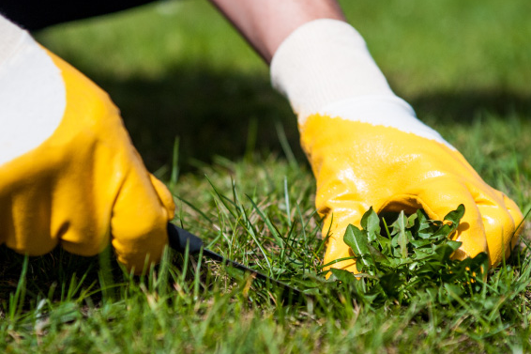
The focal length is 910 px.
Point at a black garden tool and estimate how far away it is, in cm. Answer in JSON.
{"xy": [198, 247], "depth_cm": 54.7}
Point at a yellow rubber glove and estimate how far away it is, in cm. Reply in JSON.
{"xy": [379, 147], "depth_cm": 59.2}
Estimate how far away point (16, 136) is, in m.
0.492
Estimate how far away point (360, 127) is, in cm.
60.0
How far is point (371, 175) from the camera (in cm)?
59.1
